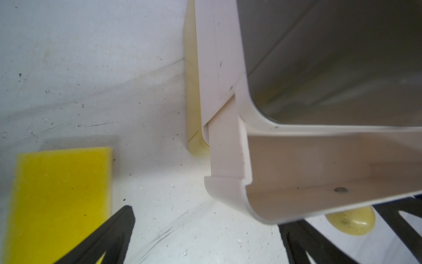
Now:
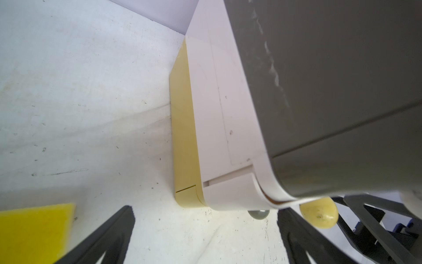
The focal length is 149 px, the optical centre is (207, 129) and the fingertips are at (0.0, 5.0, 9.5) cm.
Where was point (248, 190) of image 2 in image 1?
[233, 125]
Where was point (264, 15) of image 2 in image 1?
out of view
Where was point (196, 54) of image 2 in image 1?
out of view
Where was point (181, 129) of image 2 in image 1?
[191, 83]
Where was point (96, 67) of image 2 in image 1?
[112, 27]
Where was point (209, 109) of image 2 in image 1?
[207, 43]
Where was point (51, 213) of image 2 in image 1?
[94, 153]
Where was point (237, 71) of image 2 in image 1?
out of view
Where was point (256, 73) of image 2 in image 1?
out of view
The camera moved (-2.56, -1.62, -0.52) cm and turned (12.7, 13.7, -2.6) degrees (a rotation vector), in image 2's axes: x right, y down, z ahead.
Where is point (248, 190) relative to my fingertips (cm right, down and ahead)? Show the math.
Same point in image 1: (233, 125)
Lens distortion: small
With the camera's turn undone = (233, 125) rotated by (-12.7, -13.7, 2.6) degrees = (197, 159)
Parallax in x = 197 - 248 = -51 px
Pixels from centre = 197 - 207 = -10 px
Depth = (focal length * move right - pixels from centre * move ahead) / parallax = (149 * (-2.56) - (-10) * (-0.52)) / (-51) = (-381.44 - 5.2) / (-51) = -386.64 / (-51) = 7.6 cm
Right of the camera: about 2.1 cm
Down from the camera: about 2.9 cm
Offset = (right, down, depth) - fingertips = (2.1, 2.9, 7.6) - (0.0, 5.0, 9.5) = (2.1, -2.1, -1.9) cm
Is that point where the fingertips would close? no
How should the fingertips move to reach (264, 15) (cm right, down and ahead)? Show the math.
Same point in image 1: out of view, so can't triangulate
Depth: about 7.6 cm
Right of the camera: about 2.9 cm
Down from the camera: about -5.5 cm
Offset = (right, down, depth) - fingertips = (2.9, -5.5, 7.6) - (0.0, 5.0, 9.5) = (2.9, -10.5, -1.9) cm
Is that point where the fingertips would close? no
